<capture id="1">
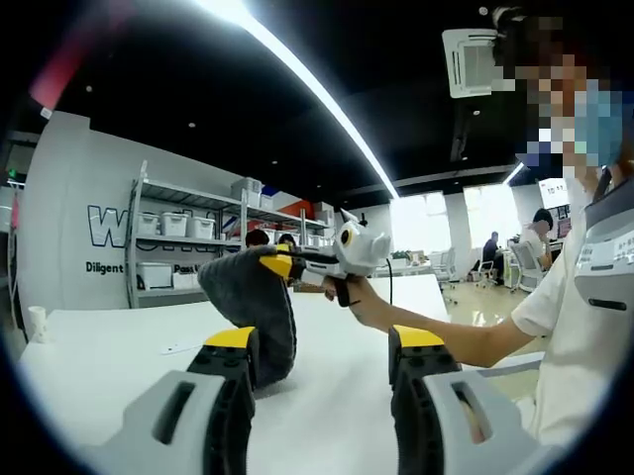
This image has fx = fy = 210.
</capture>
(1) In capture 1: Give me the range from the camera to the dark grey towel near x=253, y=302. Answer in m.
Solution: 0.31 metres
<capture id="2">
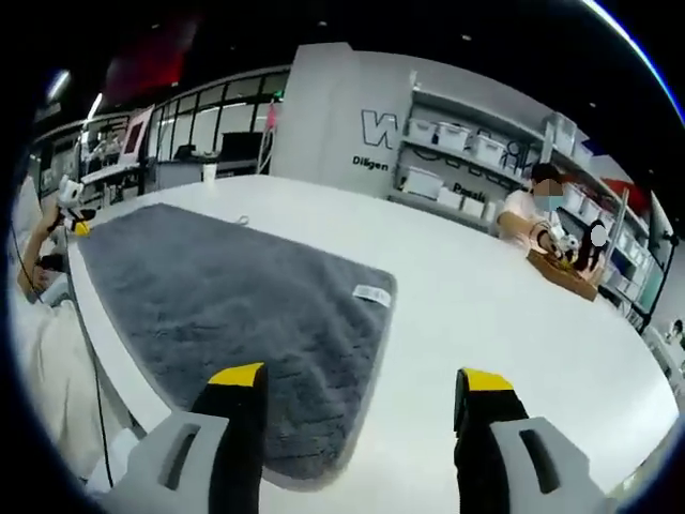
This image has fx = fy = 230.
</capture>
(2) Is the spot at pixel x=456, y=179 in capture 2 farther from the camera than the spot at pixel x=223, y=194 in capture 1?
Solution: no
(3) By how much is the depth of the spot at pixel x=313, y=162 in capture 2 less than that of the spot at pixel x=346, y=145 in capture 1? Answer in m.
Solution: 1.01 metres
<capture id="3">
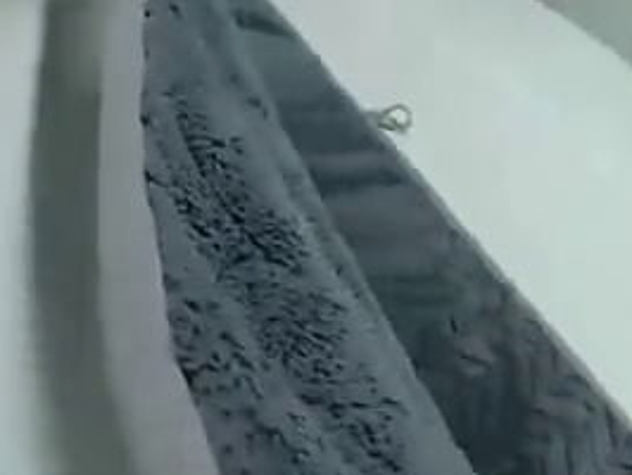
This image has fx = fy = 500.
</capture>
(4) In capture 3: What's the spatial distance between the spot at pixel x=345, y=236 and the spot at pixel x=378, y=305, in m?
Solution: 0.05 metres
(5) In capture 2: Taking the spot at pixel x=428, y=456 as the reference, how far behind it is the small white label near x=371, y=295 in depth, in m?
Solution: 0.18 metres
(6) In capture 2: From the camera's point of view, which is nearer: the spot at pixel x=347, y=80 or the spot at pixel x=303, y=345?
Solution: the spot at pixel x=303, y=345
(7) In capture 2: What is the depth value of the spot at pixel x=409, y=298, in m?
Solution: 0.33 metres
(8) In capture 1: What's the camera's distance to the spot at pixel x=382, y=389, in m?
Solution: 0.26 metres
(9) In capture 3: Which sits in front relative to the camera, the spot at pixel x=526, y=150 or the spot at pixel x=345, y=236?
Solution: the spot at pixel x=345, y=236
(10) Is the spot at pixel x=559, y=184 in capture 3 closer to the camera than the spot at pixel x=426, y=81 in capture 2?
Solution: yes
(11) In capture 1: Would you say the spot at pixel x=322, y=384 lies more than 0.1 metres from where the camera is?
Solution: yes
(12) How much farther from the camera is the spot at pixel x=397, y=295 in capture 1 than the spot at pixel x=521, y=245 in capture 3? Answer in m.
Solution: 0.73 metres
